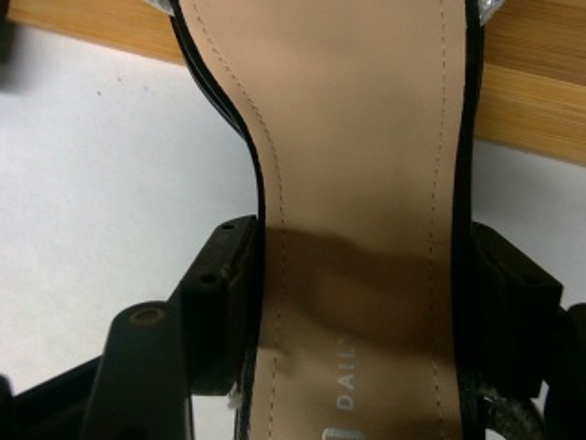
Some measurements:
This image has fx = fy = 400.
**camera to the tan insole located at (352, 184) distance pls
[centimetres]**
7.9

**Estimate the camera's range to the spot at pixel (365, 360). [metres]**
0.077

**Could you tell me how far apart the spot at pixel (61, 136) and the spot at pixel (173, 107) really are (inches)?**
1.9

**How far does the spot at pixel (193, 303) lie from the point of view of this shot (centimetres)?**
6.8

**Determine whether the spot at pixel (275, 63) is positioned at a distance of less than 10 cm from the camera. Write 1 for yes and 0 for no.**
1

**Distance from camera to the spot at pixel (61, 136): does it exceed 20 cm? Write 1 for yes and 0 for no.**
0

